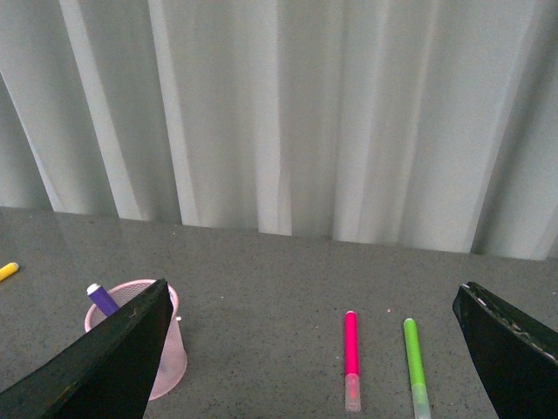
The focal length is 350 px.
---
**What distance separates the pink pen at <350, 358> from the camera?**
40.4 centimetres

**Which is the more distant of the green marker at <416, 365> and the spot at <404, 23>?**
The spot at <404, 23>

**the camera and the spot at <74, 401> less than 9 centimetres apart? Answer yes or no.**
Yes

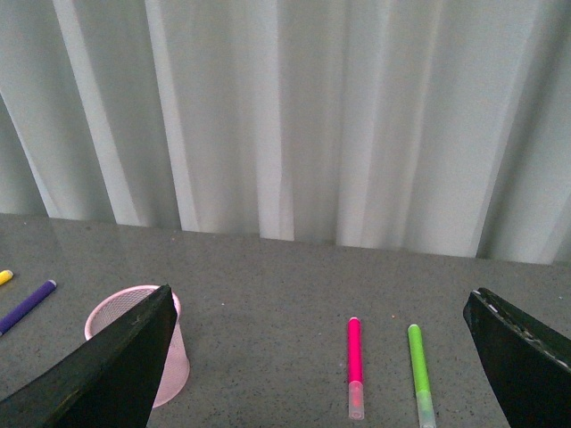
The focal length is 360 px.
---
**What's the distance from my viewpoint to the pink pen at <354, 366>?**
40.5 centimetres

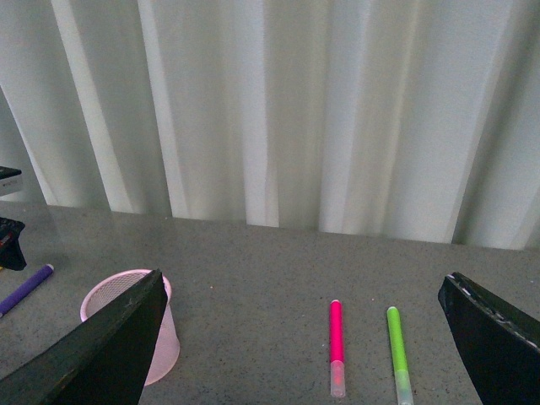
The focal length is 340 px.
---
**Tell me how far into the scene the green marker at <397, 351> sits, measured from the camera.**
39.4 centimetres

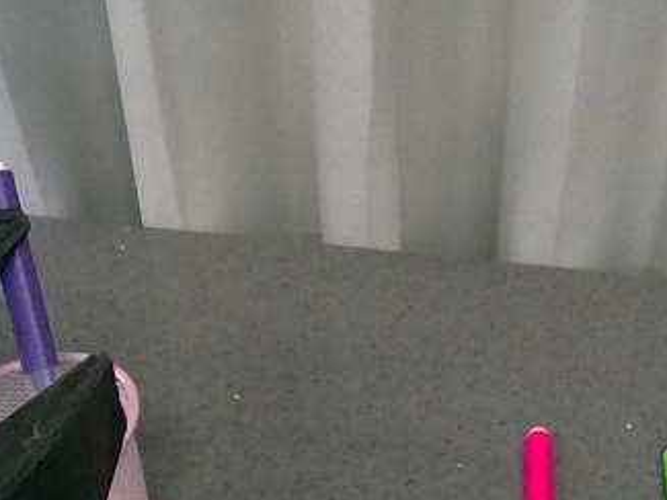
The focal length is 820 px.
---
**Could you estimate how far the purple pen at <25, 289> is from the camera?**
35.8 centimetres

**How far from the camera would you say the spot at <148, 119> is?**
63.6 centimetres

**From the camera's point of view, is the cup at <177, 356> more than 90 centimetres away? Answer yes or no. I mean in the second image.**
No

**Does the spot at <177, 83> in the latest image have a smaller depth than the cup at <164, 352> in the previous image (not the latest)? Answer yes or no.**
No

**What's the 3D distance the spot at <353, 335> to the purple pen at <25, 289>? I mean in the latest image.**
26.1 centimetres

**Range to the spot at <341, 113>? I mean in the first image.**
56.6 centimetres

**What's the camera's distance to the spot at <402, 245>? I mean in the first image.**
67.6 centimetres

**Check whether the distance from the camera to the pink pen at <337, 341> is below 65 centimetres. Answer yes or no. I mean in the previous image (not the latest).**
Yes

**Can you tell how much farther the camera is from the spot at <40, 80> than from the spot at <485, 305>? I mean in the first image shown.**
51.8 centimetres

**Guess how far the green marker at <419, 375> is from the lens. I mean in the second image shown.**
39.0 centimetres

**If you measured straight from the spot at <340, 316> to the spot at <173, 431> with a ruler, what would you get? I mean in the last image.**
14.6 centimetres

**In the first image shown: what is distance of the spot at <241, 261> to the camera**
59.0 centimetres

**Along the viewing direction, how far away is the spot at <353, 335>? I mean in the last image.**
57.0 centimetres

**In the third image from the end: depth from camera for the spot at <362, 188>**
58.5 centimetres

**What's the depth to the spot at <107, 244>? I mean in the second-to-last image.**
61.5 centimetres

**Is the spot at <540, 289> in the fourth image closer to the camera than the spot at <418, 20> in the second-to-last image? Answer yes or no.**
No

